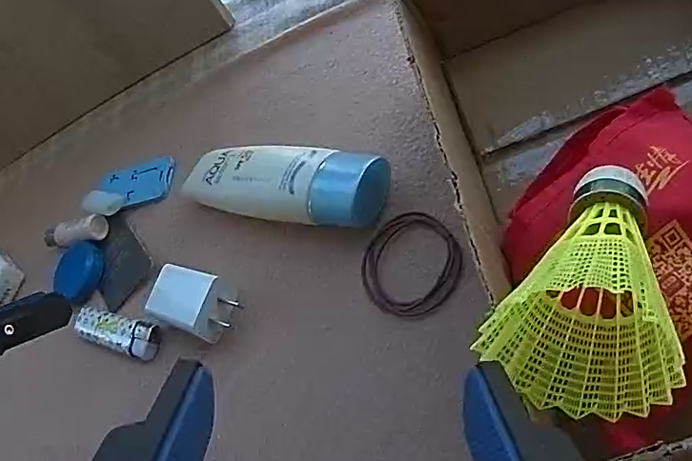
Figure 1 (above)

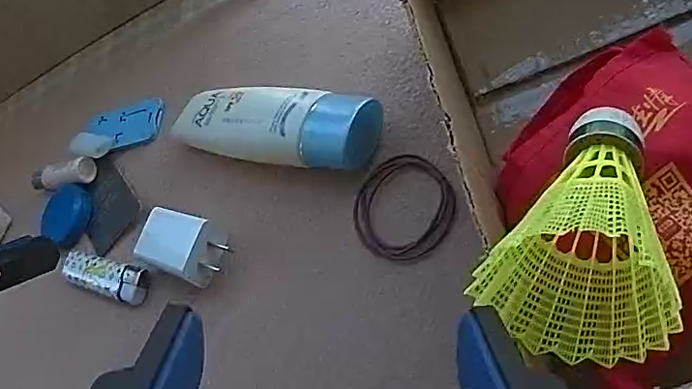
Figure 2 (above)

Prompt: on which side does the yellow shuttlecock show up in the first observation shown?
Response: right

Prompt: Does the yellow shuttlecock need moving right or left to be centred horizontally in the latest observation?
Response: left

